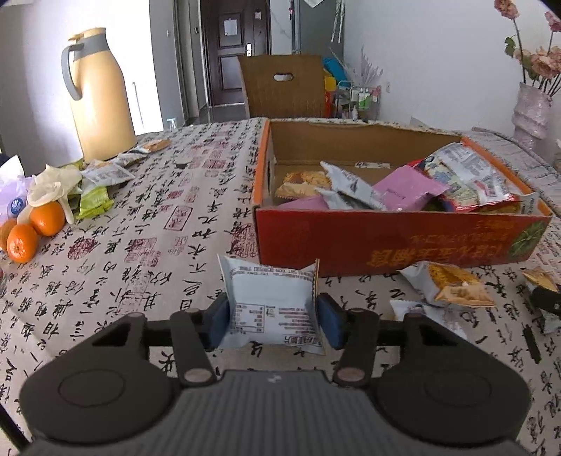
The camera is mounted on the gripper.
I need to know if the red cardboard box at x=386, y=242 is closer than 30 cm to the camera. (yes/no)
yes
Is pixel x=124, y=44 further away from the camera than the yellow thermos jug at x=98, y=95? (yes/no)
yes
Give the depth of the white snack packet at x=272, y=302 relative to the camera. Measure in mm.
134 mm
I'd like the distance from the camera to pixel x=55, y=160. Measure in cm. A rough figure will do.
239 cm
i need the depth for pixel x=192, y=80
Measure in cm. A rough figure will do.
321 cm
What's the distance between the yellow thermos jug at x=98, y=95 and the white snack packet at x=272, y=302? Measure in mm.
545 mm
